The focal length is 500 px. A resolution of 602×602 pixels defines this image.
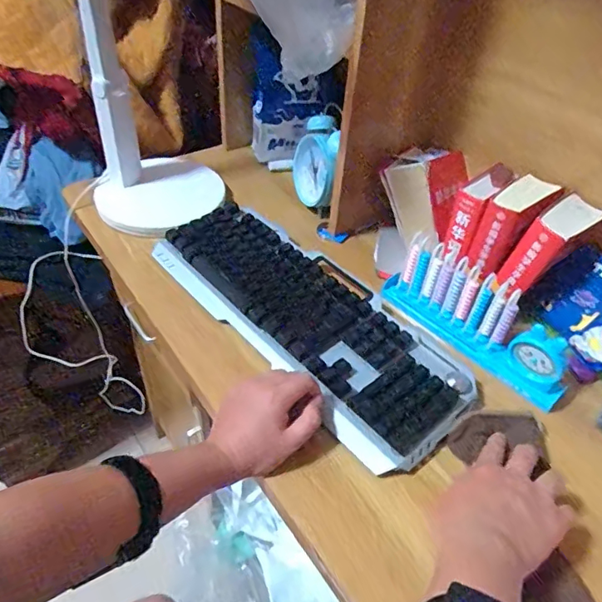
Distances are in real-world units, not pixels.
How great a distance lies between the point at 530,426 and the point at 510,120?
0.397 meters

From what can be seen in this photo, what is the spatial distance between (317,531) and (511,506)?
174 mm

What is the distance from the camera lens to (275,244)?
66.7 centimetres

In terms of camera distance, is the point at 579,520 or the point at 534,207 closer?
the point at 579,520

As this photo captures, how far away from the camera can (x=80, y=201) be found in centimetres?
77.8

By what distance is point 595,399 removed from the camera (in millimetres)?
549

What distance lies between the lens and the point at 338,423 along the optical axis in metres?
0.506

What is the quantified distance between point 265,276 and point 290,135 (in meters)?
0.336

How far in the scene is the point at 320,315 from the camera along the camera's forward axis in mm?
588

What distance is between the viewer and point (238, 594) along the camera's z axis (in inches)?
32.62

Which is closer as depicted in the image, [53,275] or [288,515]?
[288,515]

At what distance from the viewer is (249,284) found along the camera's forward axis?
62.9 centimetres

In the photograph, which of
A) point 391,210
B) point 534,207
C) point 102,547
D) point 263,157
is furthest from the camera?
point 263,157

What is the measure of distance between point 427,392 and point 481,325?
129 mm

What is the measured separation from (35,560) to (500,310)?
0.495 meters

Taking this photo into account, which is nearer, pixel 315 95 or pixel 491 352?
pixel 491 352

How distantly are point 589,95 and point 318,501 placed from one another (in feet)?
1.886

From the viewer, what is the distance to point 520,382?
0.570 metres

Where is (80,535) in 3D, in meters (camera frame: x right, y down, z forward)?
(-0.149, 0.159, 0.341)

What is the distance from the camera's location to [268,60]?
784mm

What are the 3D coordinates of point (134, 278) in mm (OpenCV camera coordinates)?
(-299, -40, 906)

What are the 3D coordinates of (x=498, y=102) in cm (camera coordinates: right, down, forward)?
(25.8, -25.9, 65.8)

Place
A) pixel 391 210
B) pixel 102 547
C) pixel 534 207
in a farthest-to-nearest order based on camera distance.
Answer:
pixel 391 210 → pixel 534 207 → pixel 102 547
